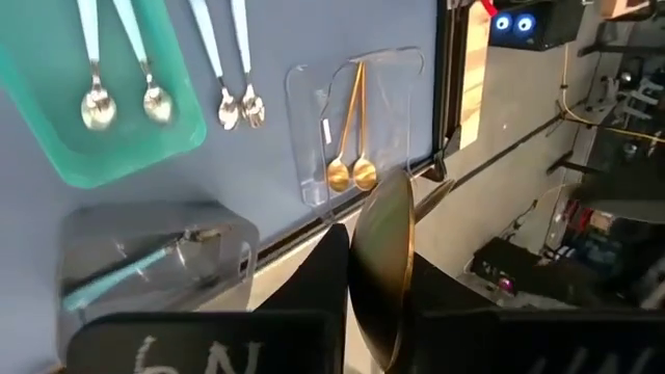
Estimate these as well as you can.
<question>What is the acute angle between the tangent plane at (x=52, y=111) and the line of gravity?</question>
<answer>About 88°</answer>
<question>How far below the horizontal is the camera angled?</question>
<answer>About 44°</answer>
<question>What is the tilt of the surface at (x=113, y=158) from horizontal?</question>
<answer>About 88°</answer>
